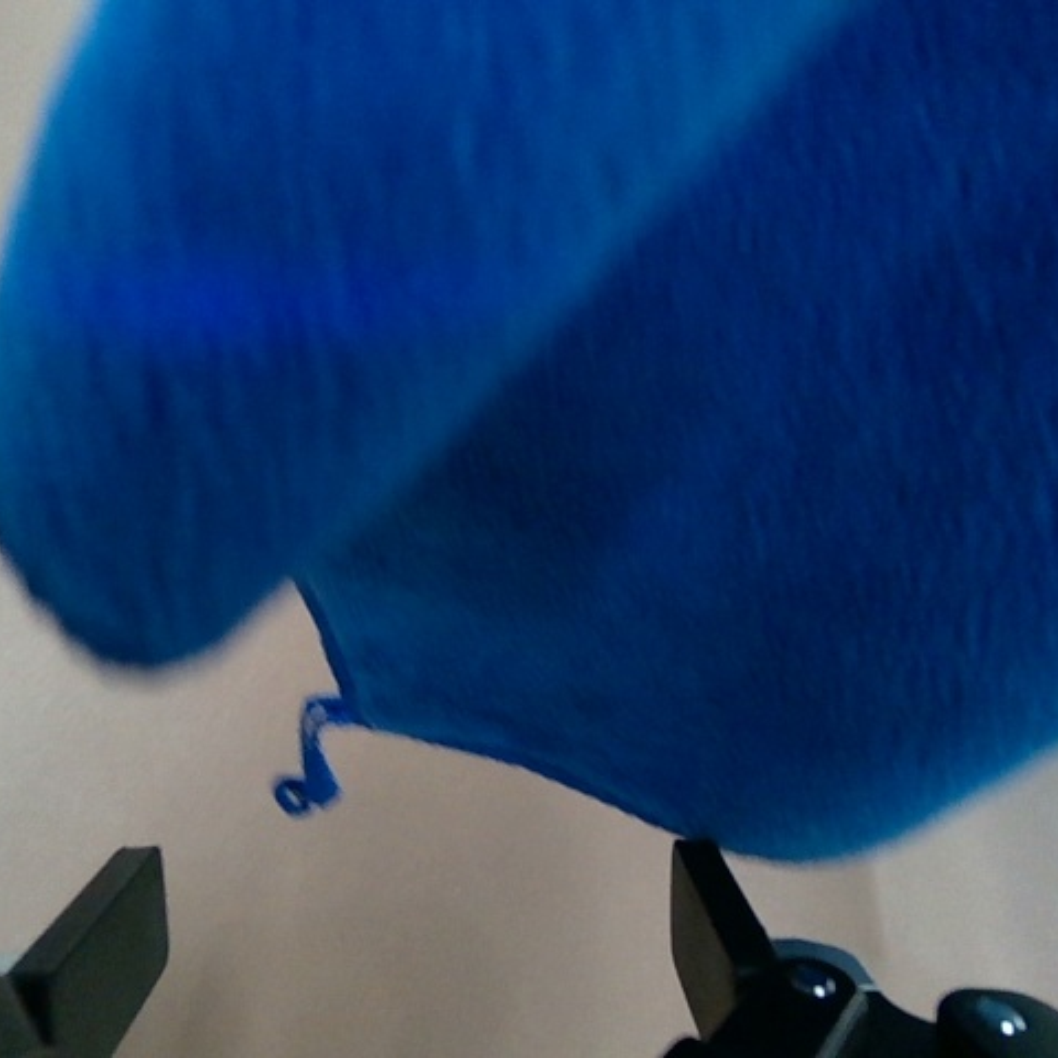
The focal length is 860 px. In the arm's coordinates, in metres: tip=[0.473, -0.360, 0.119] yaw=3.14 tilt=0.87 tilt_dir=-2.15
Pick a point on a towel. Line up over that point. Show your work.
Towel: at (677, 375)
Spot straight below the gripper: (217, 957)
Error right in the image ≈ -0.021 m, ignoring height (the point only appears right of the landing spot because of the viewpoint)
Error up in the image ≈ 0.033 m
Image right, in the arm's axes = (cos(yaw), sin(yaw)) = (cos(3.14), sin(3.14)) = (-1.000, 0.002)
Image up, in the arm's axes = (-sin(yaw), cos(yaw)) = (-0.002, -1.000)
Move = error right · image right + error up · image up = -0.021 · (-1.000, 0.002) + 0.033 · (-0.002, -1.000) = (0.021, -0.033) m
New position = tip + move = (0.473, -0.360) + (0.021, -0.033) = (0.494, -0.393) m
Distance to move = √(0.021² + (-0.033)²) = 0.039 m
Lined up to begin with (within 0.02 m)? 0.039 ≥ 0.02, so no
